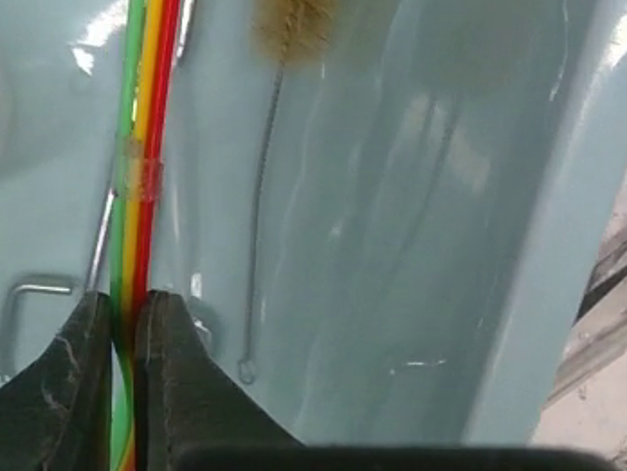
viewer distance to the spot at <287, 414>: 28.9 cm
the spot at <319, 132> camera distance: 25.7 cm
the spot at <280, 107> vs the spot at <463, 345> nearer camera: the spot at <463, 345>
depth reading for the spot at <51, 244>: 26.4 cm
